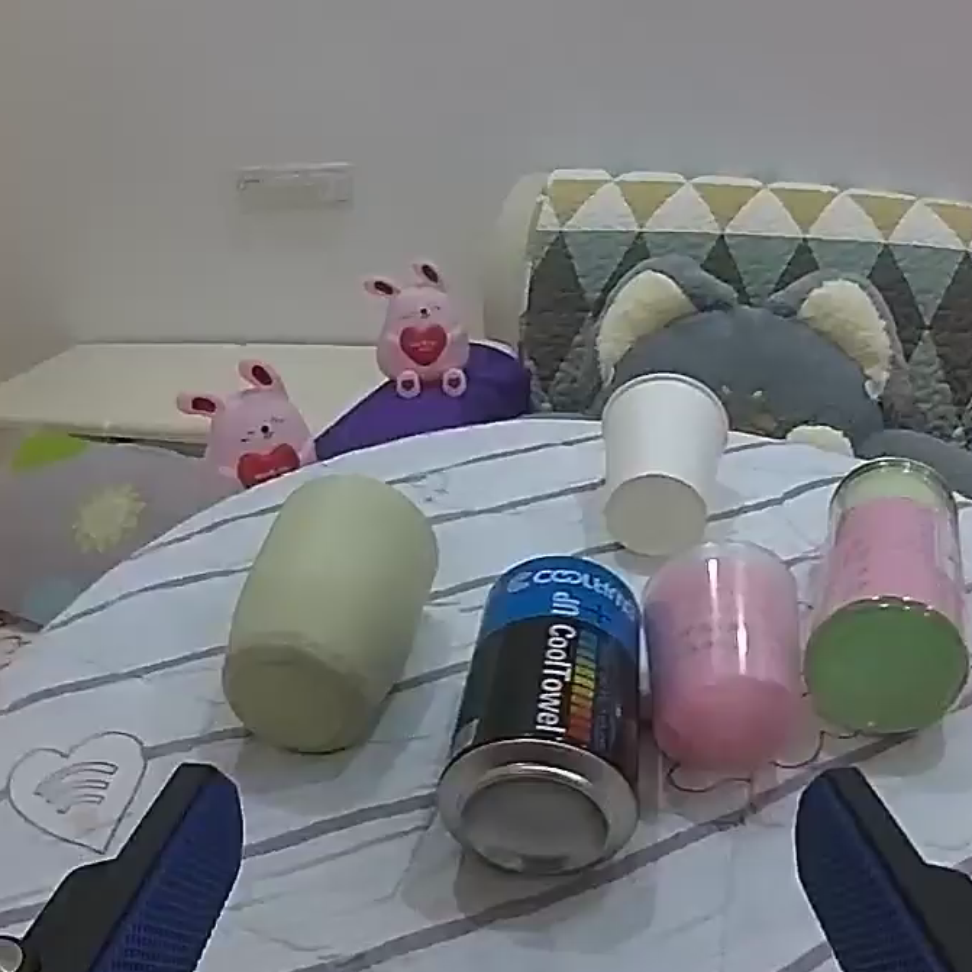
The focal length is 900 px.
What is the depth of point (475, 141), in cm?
131.5
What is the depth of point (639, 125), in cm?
121.9
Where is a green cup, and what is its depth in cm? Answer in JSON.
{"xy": [341, 580], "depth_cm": 34.8}
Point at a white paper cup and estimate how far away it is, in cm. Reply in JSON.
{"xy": [662, 423], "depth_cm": 47.0}
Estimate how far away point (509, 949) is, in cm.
26.4
